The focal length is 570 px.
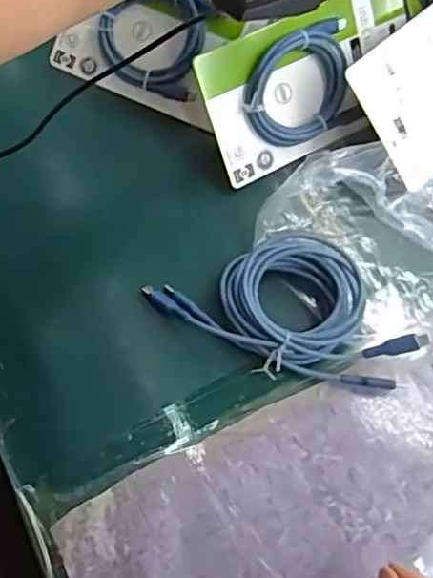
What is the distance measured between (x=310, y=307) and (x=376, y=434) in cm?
9.5

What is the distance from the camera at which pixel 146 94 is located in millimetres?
449

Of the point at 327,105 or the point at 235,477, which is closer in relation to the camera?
the point at 235,477

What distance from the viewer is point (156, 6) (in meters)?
0.44

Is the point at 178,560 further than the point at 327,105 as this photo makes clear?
No

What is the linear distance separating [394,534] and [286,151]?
27.4cm

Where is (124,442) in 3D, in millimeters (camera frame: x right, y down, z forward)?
(-62, 101, 374)

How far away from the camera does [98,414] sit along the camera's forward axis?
0.38 m

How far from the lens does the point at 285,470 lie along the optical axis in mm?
381

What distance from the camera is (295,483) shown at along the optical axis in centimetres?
37.9

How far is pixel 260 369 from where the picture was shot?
0.40 metres

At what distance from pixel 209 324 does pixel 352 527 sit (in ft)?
0.51

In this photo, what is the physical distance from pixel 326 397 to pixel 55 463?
0.610 ft

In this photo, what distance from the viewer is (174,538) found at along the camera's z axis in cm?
35.7

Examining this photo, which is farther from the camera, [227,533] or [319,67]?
[319,67]

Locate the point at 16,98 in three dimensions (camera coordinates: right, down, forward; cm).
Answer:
(-16.7, -15.9, 45.5)

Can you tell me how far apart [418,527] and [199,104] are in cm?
33.2

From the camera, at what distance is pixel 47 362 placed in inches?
15.35

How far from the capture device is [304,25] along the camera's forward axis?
427mm

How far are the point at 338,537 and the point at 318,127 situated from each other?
0.946ft

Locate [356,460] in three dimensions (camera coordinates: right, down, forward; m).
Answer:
(0.087, 0.111, 0.391)
